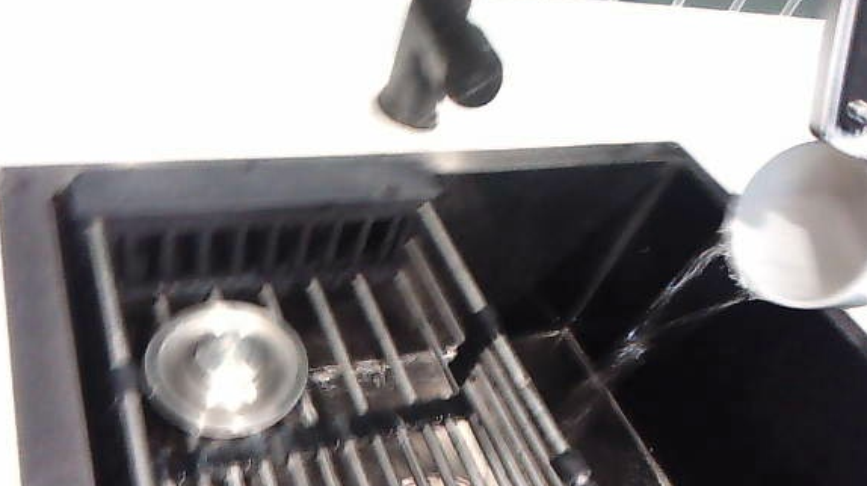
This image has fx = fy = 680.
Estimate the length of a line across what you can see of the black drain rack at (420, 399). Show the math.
Physical size ≈ 19.7 cm
Edges: (127, 468), (533, 389)
Size in pixels = √((533 − 127)² + (468 − 389)²) = 414 px
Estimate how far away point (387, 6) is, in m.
0.498
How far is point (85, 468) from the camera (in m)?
0.260
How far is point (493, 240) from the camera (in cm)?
53.3
